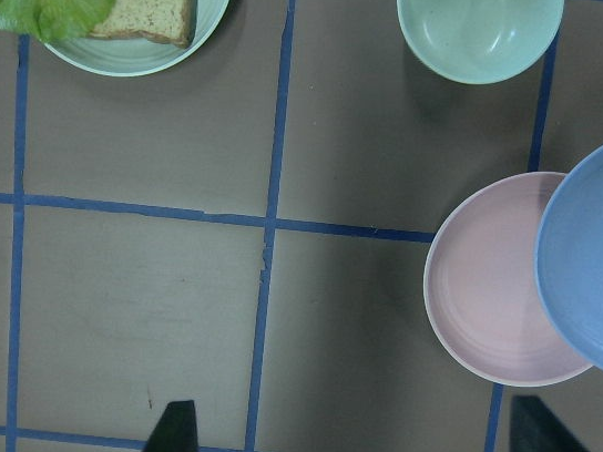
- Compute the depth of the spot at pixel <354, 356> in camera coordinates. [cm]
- About 51.1 centimeters
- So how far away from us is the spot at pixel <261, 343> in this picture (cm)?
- About 51.1 centimeters
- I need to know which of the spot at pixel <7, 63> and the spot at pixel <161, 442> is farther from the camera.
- The spot at pixel <7, 63>
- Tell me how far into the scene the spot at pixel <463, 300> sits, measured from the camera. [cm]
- About 49.1 centimeters
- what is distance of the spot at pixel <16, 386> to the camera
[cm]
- About 52.2 centimeters
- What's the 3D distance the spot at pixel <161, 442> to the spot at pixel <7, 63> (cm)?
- About 47.8 centimeters
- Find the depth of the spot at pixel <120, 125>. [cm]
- About 48.7 centimeters
